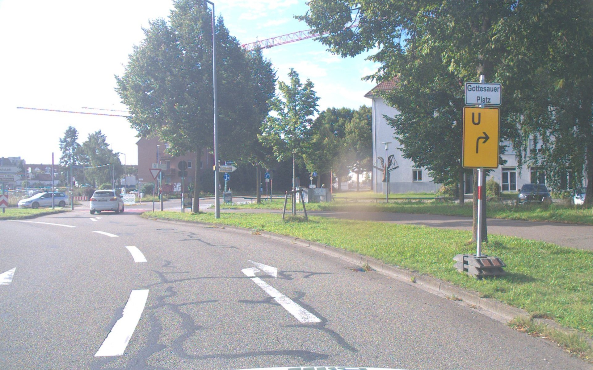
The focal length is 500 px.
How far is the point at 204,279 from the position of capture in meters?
8.24

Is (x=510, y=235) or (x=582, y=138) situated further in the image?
(x=582, y=138)

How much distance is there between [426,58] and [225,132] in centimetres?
1579

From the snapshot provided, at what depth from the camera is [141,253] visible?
11423 mm

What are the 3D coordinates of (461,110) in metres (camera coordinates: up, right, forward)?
(1.04, 2.46, 7.65)

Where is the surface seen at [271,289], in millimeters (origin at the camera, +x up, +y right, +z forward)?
(-1525, -437, 7437)

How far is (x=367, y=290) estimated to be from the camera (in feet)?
23.8

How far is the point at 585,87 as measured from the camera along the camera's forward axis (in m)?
23.0

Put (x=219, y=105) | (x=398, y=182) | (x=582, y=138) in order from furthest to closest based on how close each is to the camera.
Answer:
(x=398, y=182)
(x=219, y=105)
(x=582, y=138)

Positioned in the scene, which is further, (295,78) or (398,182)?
(398,182)

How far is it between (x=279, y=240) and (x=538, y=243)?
678cm

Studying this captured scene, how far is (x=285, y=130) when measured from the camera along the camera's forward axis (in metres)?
19.1

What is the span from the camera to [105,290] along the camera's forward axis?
7393 millimetres

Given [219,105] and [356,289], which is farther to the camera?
[219,105]

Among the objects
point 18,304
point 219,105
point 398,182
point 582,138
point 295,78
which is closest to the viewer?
point 18,304

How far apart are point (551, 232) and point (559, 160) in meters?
12.2

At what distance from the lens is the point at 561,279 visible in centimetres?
691

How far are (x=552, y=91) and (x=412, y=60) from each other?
14.8 m

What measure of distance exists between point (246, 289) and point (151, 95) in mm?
19925

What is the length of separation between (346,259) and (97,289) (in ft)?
16.4

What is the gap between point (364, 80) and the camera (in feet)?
41.4

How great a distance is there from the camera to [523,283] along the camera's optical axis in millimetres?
7057

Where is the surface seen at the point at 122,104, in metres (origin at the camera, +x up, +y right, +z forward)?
(4.17, -10.05, 28.01)
